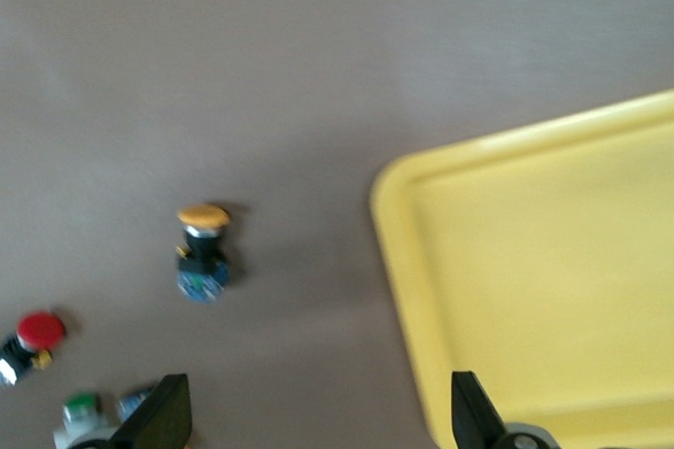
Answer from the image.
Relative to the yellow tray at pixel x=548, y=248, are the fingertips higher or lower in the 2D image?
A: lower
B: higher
A
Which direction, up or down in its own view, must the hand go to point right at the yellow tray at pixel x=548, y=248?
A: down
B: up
B
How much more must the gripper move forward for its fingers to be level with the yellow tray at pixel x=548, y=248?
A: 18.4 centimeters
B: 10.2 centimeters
A
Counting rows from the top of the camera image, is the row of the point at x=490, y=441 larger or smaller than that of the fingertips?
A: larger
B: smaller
A
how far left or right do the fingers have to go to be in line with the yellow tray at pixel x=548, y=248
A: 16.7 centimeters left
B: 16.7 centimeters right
B
